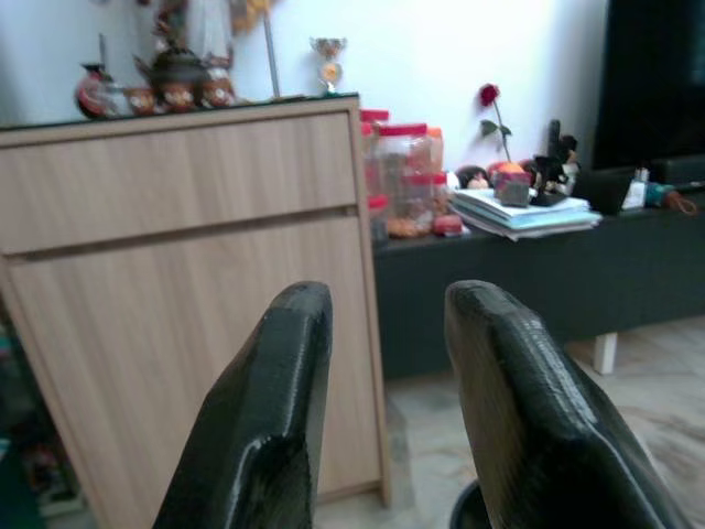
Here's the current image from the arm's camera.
Question: Give me the range from the camera to pixel <165, 207>.
Options: 17 inches | 27 inches | 10 inches | 45 inches
Answer: 27 inches

Question: Now find how far pixel <165, 207> is from pixel <252, 357>.
Options: 13 inches | 27 inches | 55 inches
Answer: 27 inches

Question: Which is closer to where the photo was taken from, pixel <332, 238> or pixel <353, 478>?
Options: pixel <332, 238> | pixel <353, 478>
Answer: pixel <332, 238>

